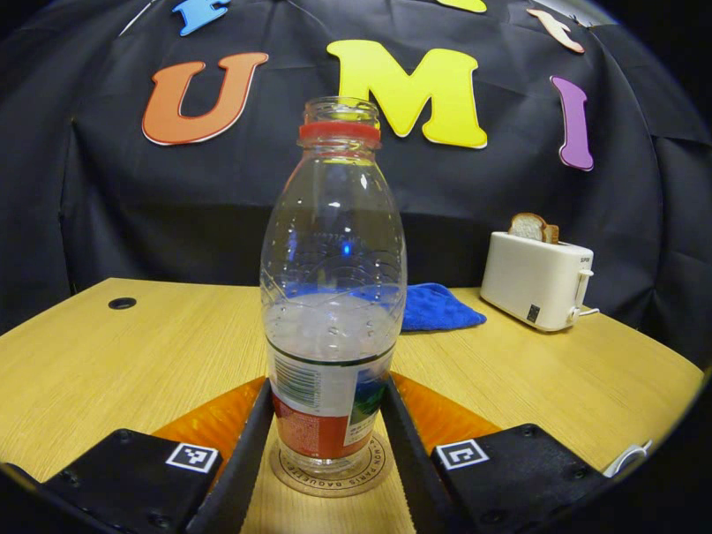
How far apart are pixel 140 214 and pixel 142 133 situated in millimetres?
211

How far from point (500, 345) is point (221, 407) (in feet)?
1.170

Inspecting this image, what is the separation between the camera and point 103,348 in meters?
0.225

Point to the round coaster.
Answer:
(327,482)

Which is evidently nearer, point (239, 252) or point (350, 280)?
point (350, 280)

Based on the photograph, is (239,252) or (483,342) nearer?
(483,342)

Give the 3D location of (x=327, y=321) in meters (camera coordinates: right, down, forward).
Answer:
(-0.009, 0.021, 0.091)

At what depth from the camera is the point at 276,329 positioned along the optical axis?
0.098m

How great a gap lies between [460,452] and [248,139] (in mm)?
559

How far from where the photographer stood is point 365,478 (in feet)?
0.415

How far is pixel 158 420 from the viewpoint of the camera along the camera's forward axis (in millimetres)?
157

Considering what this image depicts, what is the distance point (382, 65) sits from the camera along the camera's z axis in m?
0.431

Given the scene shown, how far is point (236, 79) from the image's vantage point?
1.396 ft

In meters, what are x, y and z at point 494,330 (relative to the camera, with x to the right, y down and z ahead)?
(0.214, 0.109, 0.386)

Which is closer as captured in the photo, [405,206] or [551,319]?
[551,319]

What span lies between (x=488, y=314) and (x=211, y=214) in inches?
21.18

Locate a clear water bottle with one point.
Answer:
[332,295]

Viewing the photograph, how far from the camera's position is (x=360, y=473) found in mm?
129

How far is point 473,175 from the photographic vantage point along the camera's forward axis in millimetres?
499
